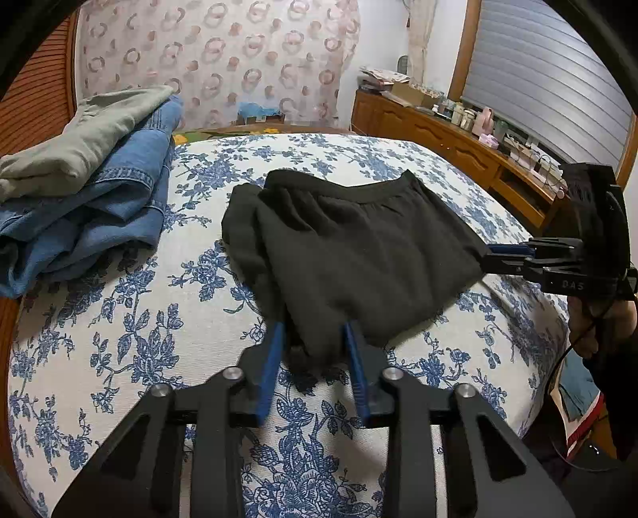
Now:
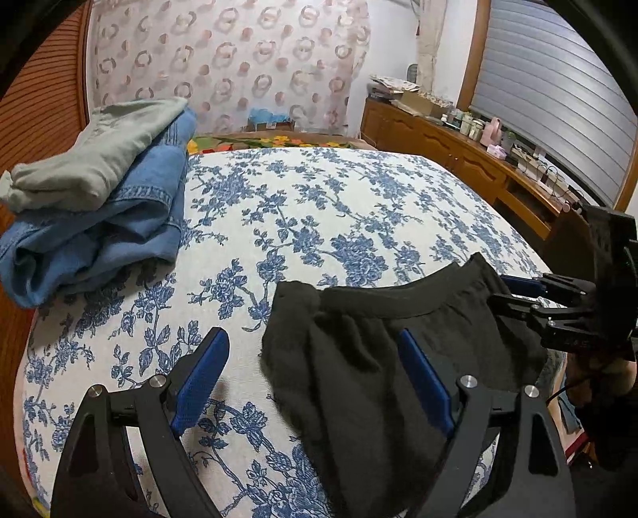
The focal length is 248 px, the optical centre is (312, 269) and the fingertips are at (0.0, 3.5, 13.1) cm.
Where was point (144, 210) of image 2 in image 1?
[125, 192]
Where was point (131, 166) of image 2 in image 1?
[113, 149]
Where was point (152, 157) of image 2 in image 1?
[135, 140]
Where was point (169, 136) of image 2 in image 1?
[153, 122]
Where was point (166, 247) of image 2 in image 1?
[147, 230]
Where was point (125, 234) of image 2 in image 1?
[106, 218]
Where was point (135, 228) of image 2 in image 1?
[115, 211]
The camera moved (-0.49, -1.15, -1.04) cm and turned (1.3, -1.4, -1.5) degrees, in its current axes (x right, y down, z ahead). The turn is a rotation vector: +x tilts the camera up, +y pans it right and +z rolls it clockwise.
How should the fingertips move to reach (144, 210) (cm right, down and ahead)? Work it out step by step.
In image 1: (125, 192)
Lens distortion: too large to triangulate
Estimated depth ≈ 14.3 cm
Right of the camera ≈ -12.0 cm
Down from the camera ≈ -4.2 cm
From the fingertips = (right, down, depth) - fingertips = (-12.0, -4.2, 14.3) - (0.0, 3.5, 13.1) = (-12.0, -7.7, 1.2) cm
Is that point where the fingertips would close? no
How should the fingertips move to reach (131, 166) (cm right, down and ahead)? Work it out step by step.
In image 1: (113, 149)
Lens distortion: too large to triangulate
Estimated depth ≈ 13.9 cm
Right of the camera ≈ -13.8 cm
Down from the camera ≈ -7.9 cm
From the fingertips = (right, down, depth) - fingertips = (-13.8, -7.9, 13.9) - (0.0, 3.5, 13.1) = (-13.8, -11.4, 0.8) cm
Is that point where the fingertips would close? no
